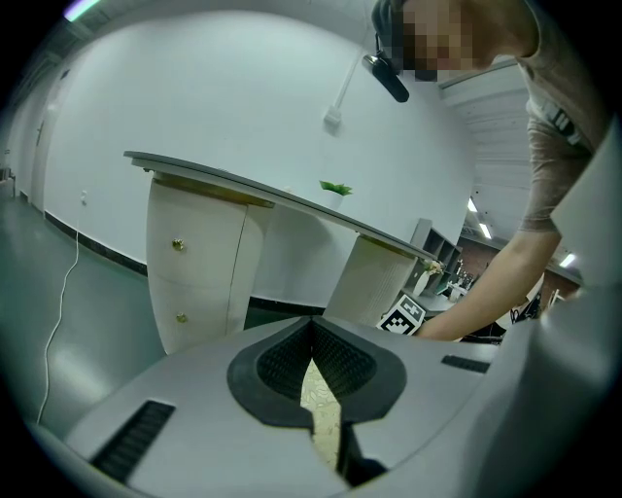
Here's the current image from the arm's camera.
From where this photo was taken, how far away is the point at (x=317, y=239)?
It's about 90.6 centimeters away.

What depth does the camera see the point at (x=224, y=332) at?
42.5 centimeters, roughly.

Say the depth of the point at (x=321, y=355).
Around 8.9 centimeters.

